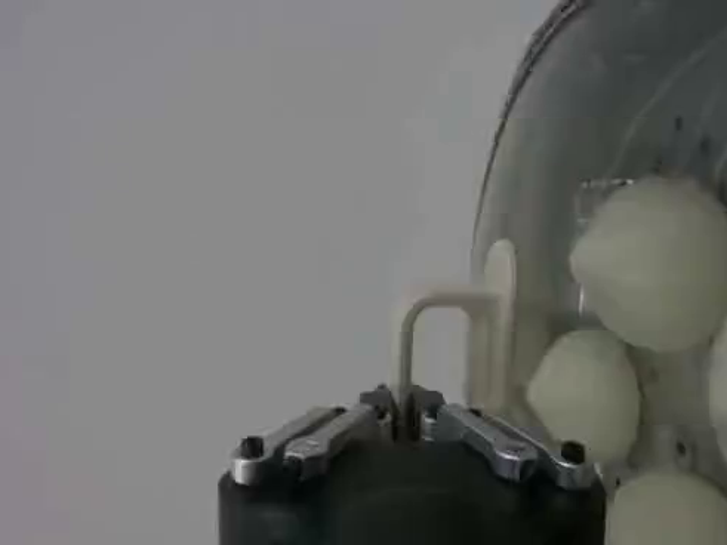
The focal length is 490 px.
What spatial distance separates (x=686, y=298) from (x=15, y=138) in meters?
0.57

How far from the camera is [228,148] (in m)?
0.50

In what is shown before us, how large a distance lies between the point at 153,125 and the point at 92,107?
6.0 cm

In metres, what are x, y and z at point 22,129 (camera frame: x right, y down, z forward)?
(-0.334, -0.140, 0.484)

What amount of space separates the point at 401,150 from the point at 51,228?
363 millimetres

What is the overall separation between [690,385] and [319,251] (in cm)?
35.9

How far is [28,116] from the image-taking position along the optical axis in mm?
483

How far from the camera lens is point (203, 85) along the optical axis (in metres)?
0.49

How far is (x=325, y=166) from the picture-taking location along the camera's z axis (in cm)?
50.3

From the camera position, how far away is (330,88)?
1.622 feet

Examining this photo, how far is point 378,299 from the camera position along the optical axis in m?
0.52

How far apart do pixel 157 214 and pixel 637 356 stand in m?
0.44

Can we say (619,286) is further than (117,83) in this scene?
No

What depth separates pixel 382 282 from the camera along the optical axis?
0.52m

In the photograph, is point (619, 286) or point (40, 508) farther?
point (40, 508)

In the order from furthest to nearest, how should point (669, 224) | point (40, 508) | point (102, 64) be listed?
point (40, 508) > point (102, 64) > point (669, 224)

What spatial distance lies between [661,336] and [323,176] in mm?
364

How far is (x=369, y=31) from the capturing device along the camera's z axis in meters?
0.49

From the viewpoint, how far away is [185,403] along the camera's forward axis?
1.715 feet

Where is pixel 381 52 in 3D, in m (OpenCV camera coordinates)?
(0.018, -0.222, 0.492)

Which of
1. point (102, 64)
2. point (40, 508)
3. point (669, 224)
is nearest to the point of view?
point (669, 224)

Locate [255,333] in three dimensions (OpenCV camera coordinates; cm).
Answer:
(-11.4, 6.5, 51.8)

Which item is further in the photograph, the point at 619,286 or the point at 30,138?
the point at 30,138
